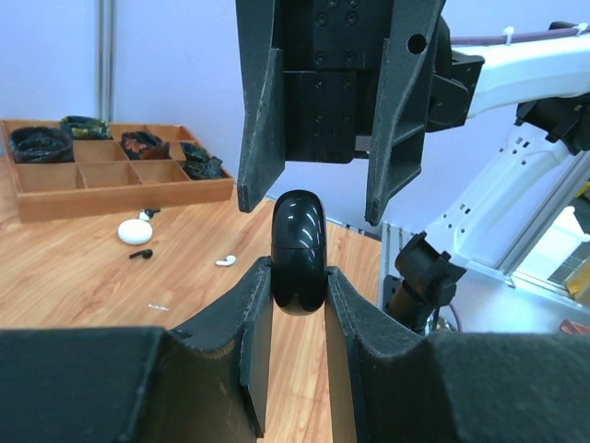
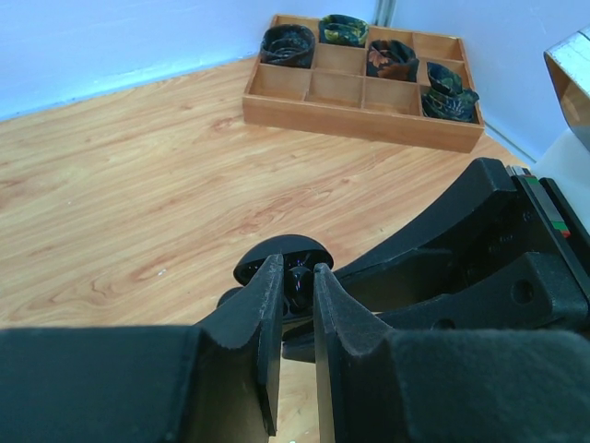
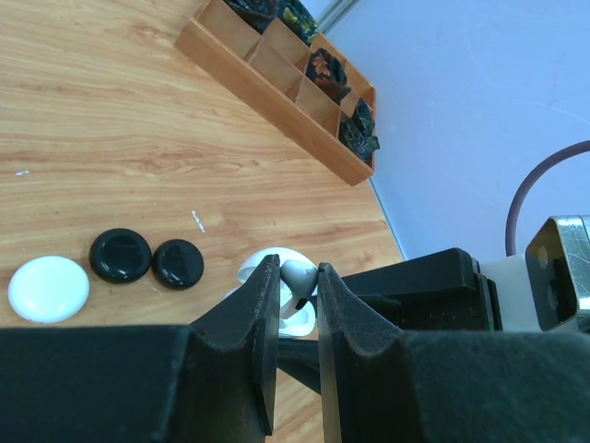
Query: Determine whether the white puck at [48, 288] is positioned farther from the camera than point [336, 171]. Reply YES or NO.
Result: NO
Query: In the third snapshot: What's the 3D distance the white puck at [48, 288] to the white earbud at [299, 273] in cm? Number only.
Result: 21.0
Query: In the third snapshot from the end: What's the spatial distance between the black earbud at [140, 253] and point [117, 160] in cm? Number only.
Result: 26.3
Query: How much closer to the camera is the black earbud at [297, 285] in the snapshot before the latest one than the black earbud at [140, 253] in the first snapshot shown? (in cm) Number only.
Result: 37.4
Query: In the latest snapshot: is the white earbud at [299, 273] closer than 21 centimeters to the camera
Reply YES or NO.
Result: YES
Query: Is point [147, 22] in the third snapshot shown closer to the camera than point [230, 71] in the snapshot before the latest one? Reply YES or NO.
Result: YES
